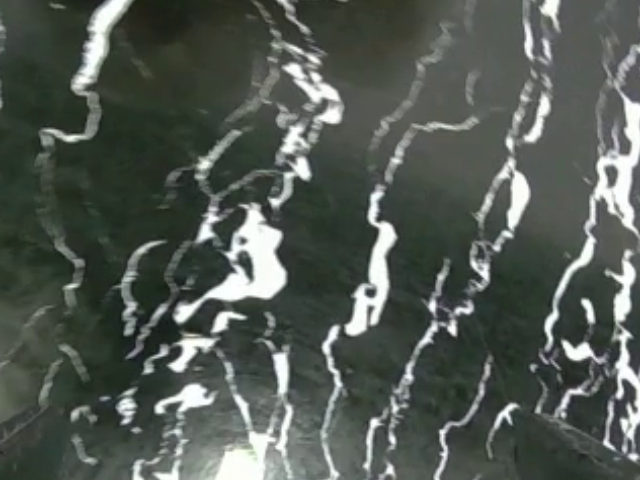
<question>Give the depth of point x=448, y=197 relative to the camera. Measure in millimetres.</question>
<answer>364mm.</answer>
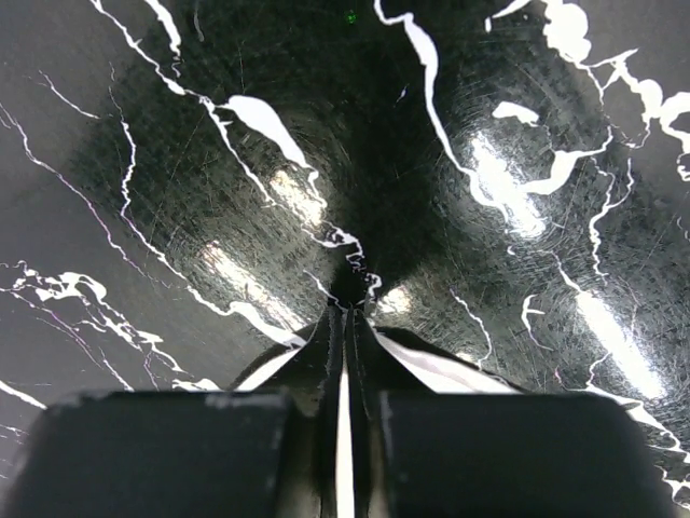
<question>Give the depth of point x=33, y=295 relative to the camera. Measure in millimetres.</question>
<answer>164mm.</answer>
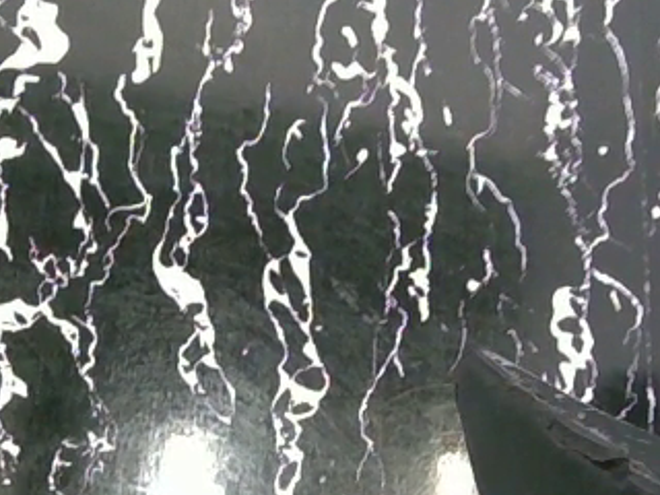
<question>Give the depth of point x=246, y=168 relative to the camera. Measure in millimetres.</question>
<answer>402mm.</answer>
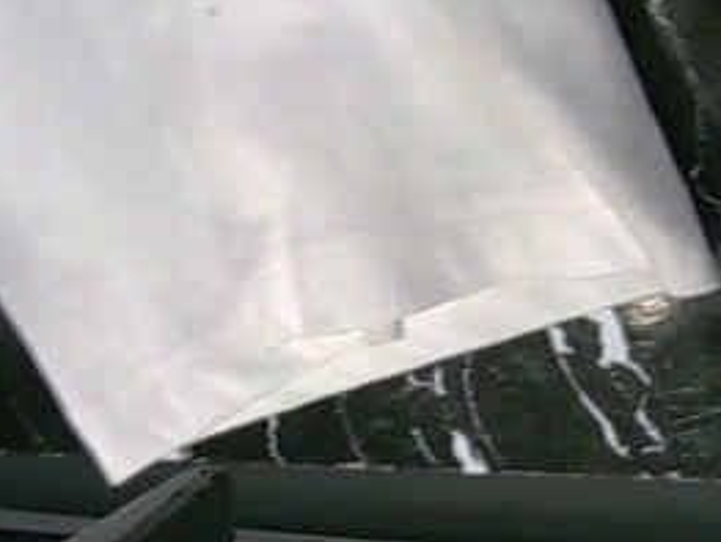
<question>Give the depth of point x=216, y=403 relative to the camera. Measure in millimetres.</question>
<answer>286mm.</answer>
